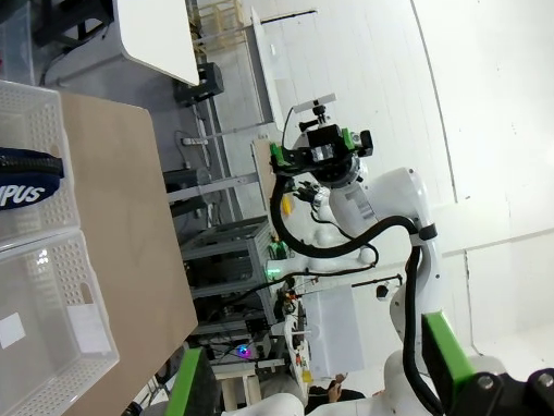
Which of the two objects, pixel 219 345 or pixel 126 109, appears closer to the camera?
pixel 126 109

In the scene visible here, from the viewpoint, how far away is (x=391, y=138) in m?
3.64

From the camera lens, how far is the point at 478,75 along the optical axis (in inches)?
131.76

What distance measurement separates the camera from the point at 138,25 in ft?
3.20

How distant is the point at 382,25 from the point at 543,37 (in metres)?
1.70

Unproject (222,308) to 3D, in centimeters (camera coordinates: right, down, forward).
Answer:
(-38.4, 69.6, 267.5)

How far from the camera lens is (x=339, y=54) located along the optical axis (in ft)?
11.96

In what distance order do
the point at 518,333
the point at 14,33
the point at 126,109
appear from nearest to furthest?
1. the point at 126,109
2. the point at 14,33
3. the point at 518,333

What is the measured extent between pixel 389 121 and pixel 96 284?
11.441 feet

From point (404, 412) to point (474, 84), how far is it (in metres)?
3.53

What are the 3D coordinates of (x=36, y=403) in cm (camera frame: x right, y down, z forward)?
(-32.6, 25.3, 41.0)

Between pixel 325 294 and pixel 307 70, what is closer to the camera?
pixel 325 294

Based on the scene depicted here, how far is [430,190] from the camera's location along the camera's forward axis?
11.853ft

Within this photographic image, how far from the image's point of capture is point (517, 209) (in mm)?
3414

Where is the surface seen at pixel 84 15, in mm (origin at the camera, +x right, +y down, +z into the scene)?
(-912, -901, 1549)

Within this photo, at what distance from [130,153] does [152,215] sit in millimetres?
161

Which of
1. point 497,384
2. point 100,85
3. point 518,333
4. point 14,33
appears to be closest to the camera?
point 497,384

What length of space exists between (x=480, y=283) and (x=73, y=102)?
3.92 m

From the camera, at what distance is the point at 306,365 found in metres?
2.39

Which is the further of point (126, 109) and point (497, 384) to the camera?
point (126, 109)

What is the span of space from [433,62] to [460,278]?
85.07 inches

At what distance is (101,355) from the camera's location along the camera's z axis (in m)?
0.56

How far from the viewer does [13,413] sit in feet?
1.25
